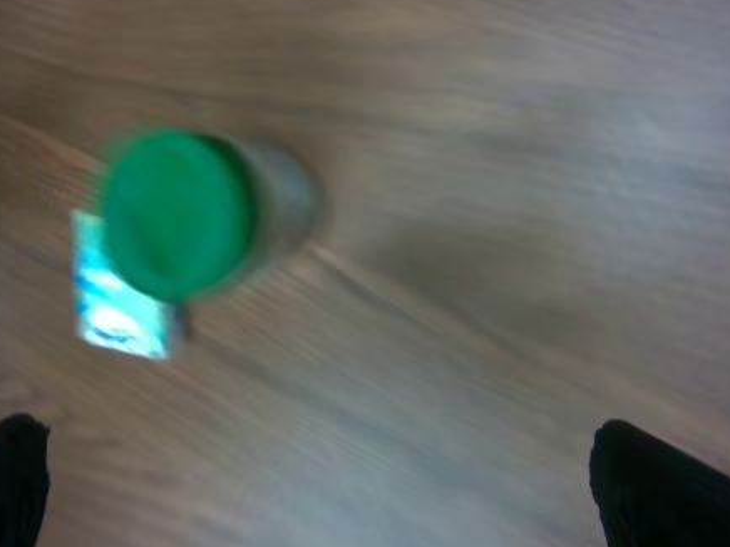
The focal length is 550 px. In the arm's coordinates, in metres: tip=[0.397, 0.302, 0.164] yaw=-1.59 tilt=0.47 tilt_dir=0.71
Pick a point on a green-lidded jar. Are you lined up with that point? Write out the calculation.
Green-lidded jar: at (208, 196)
Spot straight below the gripper: (448, 293)
Gap right in the picture ~ -0.076 m
Gap up in the picture ~ 0.045 m
Picture right, in the arm's axes = (cos(yaw), sin(yaw)) = (cos(-1.59), sin(-1.59)) = (-0.019, -1.000)
Picture up, in the arm's axes = (-sin(yaw), cos(yaw)) = (1.000, -0.019)
Move = gap right * picture right + gap up * picture up = -0.076 * (-0.019, -1.000) + 0.045 * (1.000, -0.019) = (0.046, 0.075) m
Goal = tip + move = (0.397, 0.302) + (0.046, 0.075) = (0.443, 0.377) m
Distance to move = sqrt(0.046**2 + 0.075**2) = 0.088 m
Lined up (within 0.02 m)? 0.088 >= 0.02, so no
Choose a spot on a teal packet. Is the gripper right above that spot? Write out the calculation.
Teal packet: at (129, 323)
Spot straight below the gripper: (448, 293)
Gap right in the picture ~ -0.160 m
Gap up in the picture ~ -0.021 m
Picture right, in the arm's axes = (cos(yaw), sin(yaw)) = (cos(-1.59), sin(-1.59)) = (-0.019, -1.000)
Picture up, in the arm's axes = (-sin(yaw), cos(yaw)) = (1.000, -0.019)
Move = gap right * picture right + gap up * picture up = -0.160 * (-0.019, -1.000) + (-0.021) * (1.000, -0.019) = (-0.018, 0.160) m
Goal = tip + move = (0.397, 0.302) + (-0.018, 0.160) = (0.379, 0.462) m
Distance to move = sqrt((-0.018)**2 + 0.160**2) = 0.161 m
Lined up (within 0.02 m)? 0.161 >= 0.02, so no
